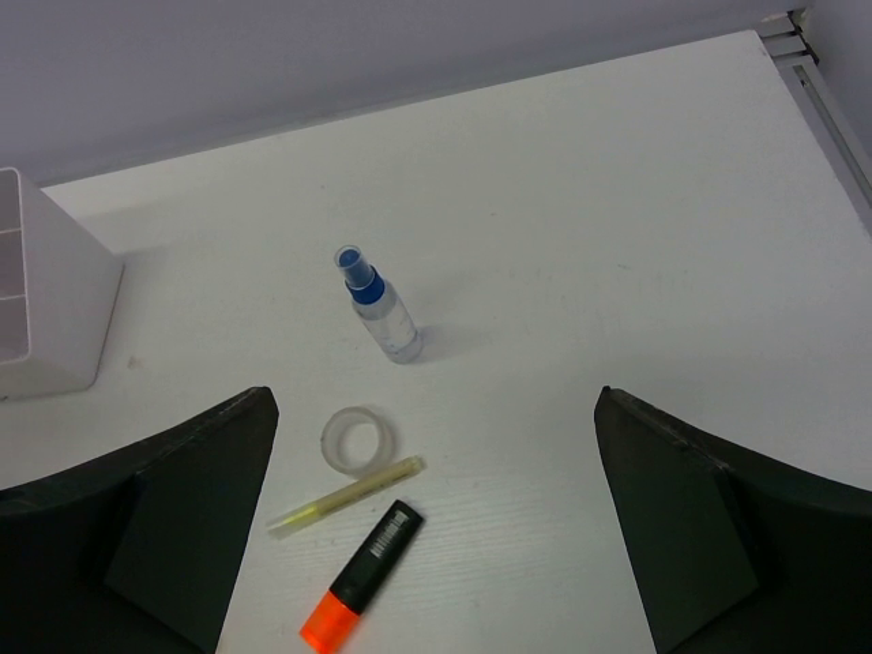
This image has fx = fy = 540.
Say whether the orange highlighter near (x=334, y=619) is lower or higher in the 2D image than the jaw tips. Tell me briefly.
The orange highlighter near (x=334, y=619) is lower in the 2D image.
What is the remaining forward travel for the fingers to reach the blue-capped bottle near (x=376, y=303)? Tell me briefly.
About 6.3 inches.
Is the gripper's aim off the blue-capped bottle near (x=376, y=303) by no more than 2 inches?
no
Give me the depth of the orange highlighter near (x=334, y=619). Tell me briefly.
Around 13.4 inches.
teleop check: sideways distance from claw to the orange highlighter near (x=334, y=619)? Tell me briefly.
2.4 inches to the left, approximately.
